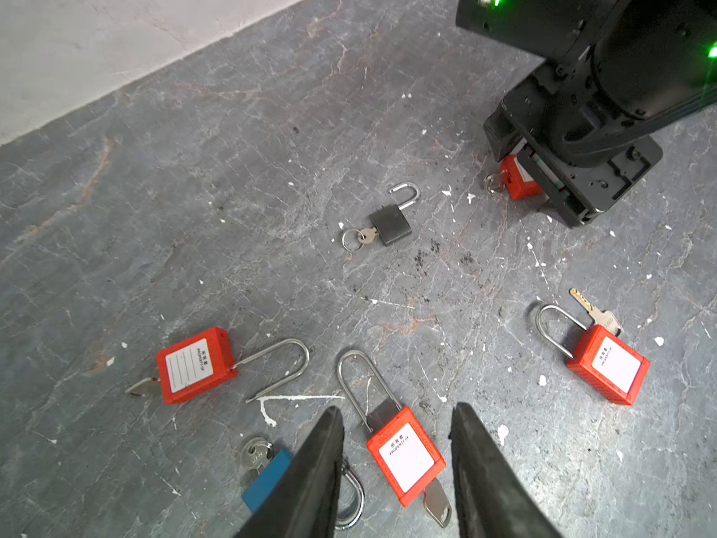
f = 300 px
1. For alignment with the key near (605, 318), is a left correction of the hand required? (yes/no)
no
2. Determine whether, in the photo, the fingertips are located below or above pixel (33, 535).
above
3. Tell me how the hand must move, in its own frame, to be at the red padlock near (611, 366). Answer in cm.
right 16.9 cm / down 9.1 cm / forward 11.0 cm
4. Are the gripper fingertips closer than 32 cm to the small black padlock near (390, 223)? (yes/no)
yes
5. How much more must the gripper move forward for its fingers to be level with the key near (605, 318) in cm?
around 15.2 cm
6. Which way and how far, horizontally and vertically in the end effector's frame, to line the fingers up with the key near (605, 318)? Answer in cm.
right 18.8 cm / down 8.0 cm
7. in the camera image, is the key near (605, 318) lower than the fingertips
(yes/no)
no
